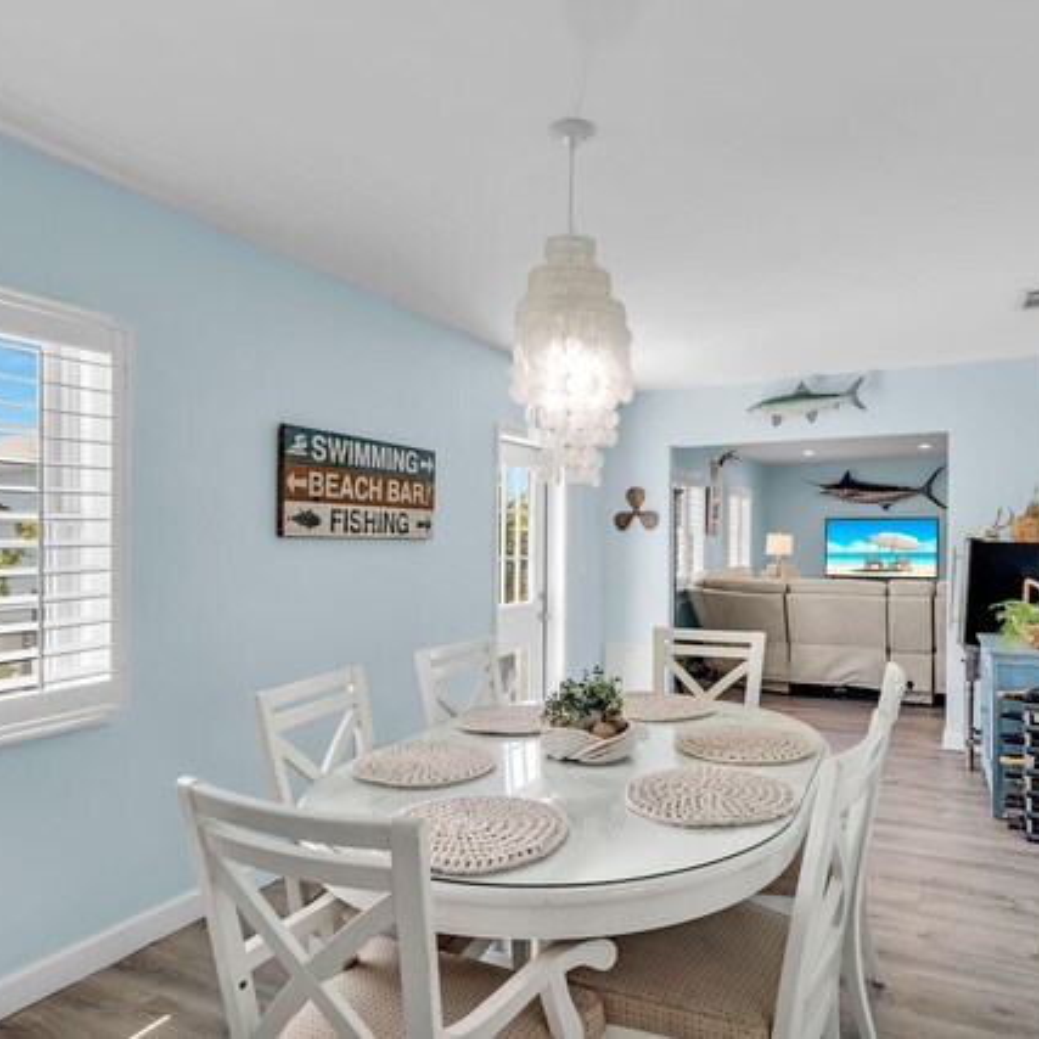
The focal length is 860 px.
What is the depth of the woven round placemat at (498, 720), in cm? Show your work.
Edge pixels: (453, 723), (543, 719)
Actual size ≈ 27.0 cm
Size in pixels = √((543 − 453)² + (723 − 719)²) = 90 px
Depth = focal length × actual size / size in pixels = 860 × 27.0 / 90 = 258.0 cm
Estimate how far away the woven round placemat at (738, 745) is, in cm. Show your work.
Edge pixels: (675, 745), (819, 745)
Actual size ≈ 38.9 cm
Size in pixels = 819 − 675 = 144 px
Depth = focal length × actual size / size in pixels = 860 × 38.9 / 144 = 232.3 cm
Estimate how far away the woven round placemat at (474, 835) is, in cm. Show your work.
Edge pixels: (424, 840), (569, 828)
Actual size ≈ 27.7 cm
Size in pixels = √((569 − 424)² + (840 − 828)²) = 145 px
Depth = focal length × actual size / size in pixels = 860 × 27.7 / 145 = 164.3 cm
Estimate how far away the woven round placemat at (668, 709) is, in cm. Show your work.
Edge pixels: (623, 707), (713, 707)
Actual size ≈ 29.5 cm
Size in pixels = 713 − 623 = 90 px
Depth = focal length × actual size / size in pixels = 860 × 29.5 / 90 = 281.9 cm
